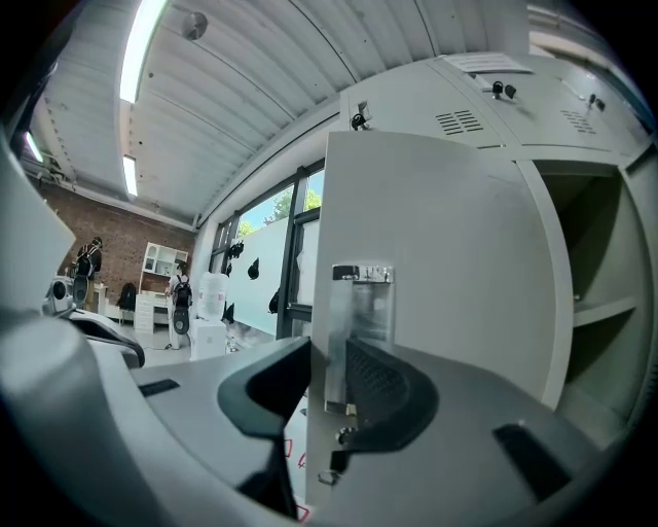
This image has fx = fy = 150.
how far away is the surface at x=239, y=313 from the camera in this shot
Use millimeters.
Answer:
1885 millimeters
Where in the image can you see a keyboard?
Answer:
I don't see a keyboard.
